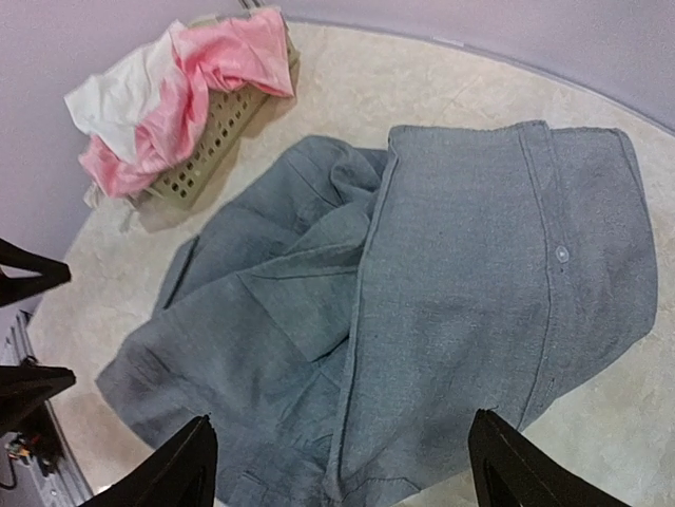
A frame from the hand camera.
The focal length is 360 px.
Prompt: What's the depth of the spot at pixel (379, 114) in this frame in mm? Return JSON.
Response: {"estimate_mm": 369}

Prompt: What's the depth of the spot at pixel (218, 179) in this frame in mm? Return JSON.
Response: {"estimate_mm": 412}

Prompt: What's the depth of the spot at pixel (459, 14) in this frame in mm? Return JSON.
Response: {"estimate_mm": 351}

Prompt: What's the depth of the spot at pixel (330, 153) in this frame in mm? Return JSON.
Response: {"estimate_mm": 353}

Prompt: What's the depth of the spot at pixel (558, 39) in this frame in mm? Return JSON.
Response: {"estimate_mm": 289}

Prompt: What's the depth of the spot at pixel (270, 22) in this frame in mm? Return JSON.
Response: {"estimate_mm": 369}

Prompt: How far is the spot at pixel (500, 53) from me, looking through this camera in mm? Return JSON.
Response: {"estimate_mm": 356}

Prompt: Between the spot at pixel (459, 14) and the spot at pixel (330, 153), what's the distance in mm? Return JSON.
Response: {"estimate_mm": 241}

